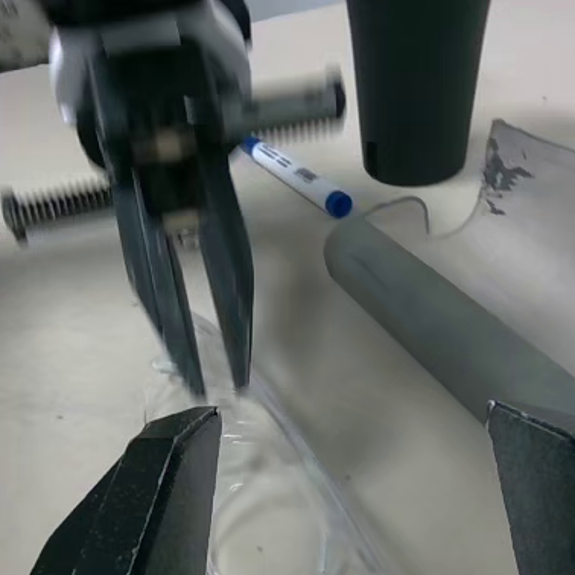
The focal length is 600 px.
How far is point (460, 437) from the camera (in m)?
0.199
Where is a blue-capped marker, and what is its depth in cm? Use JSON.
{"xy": [300, 178], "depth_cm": 33.8}
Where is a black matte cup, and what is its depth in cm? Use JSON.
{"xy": [416, 43], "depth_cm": 27.6}
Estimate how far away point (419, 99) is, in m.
0.293
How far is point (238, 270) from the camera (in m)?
0.170
